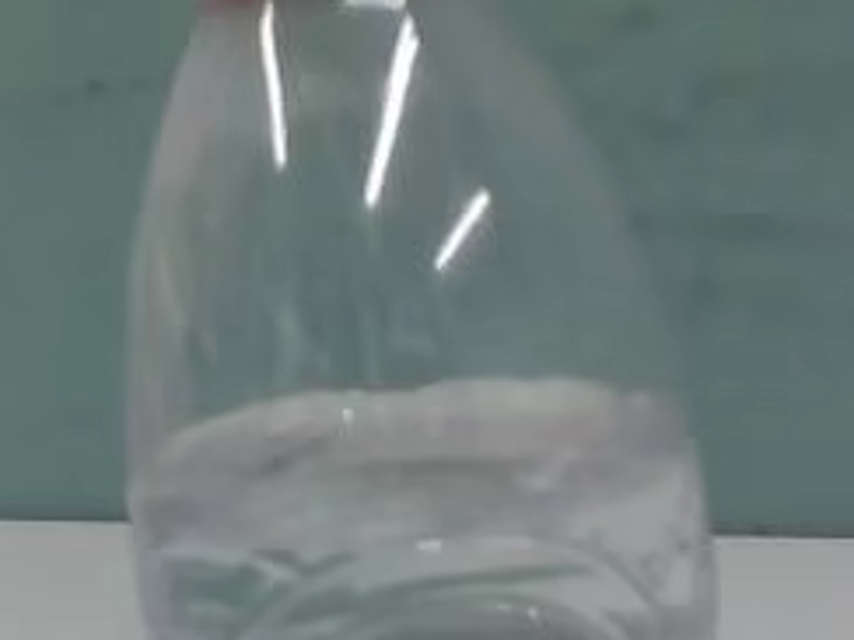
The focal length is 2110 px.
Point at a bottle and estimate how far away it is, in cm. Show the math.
Location: (425, 554)
Edge pixels: (129, 499), (691, 449)
Span in the image = √((691 − 129)² + (499 − 449)²) = 564 px
Actual span ≈ 5.9 cm
Depth = focal length × actual span / span in the image = 2110 × 5.9 / 564 = 22.1 cm
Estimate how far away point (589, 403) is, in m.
0.212
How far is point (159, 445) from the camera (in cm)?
22.1
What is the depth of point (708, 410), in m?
0.675
